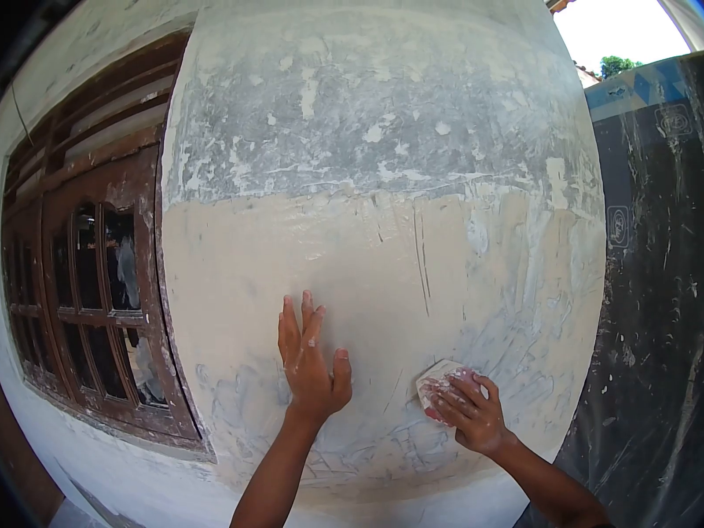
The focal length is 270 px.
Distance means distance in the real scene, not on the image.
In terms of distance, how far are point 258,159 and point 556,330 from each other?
2.060 feet

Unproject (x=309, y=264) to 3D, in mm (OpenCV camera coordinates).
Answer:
(-60, 0, 383)

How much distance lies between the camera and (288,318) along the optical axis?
1.116 feet

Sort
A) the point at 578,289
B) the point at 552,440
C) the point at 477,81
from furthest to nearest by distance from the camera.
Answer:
the point at 552,440, the point at 578,289, the point at 477,81

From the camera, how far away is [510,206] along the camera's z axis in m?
0.395

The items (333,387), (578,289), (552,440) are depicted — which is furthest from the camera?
(552,440)

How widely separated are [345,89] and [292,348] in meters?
0.381

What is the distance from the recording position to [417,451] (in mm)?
427

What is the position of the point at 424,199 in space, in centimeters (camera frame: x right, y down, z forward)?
(10.6, -9.6, 38.4)

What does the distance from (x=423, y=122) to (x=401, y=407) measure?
1.554 feet

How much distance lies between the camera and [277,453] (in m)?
0.301

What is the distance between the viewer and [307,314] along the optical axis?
1.066ft

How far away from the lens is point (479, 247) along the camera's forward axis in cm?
39.8

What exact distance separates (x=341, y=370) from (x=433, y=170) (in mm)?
313

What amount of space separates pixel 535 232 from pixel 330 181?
1.200 feet

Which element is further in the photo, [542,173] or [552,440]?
[552,440]

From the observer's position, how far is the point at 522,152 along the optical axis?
1.267 ft

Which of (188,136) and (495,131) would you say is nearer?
(188,136)

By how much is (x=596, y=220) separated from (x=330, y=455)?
29.36 inches

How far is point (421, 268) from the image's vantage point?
39.4 cm

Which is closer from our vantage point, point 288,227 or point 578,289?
point 288,227

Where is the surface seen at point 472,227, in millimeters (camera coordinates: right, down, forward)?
(188, -58, 393)

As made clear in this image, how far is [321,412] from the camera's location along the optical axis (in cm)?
31.6
